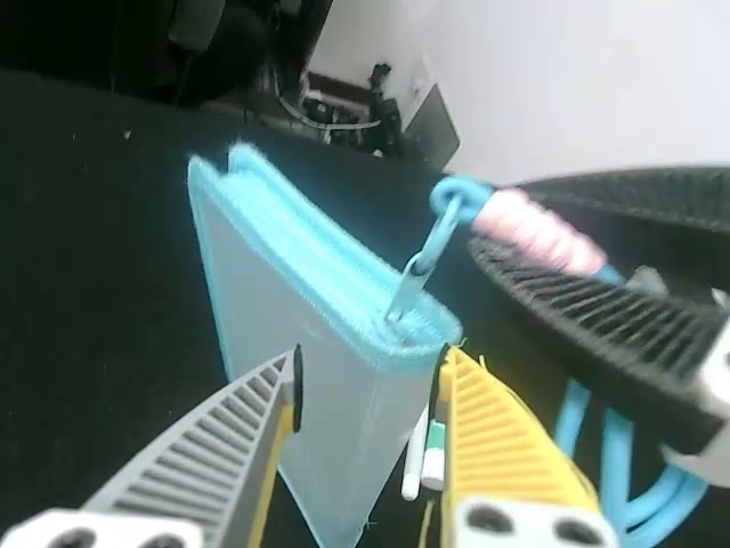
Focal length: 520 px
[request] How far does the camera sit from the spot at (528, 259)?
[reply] Approx. 0.136 meters
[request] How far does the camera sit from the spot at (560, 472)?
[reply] Approx. 0.091 meters
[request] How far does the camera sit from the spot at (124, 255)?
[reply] Approx. 0.390 meters
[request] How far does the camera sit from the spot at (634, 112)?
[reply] Approx. 0.837 meters
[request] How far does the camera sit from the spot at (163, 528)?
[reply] Approx. 0.069 meters
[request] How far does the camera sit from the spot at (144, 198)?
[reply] Approx. 0.426 meters
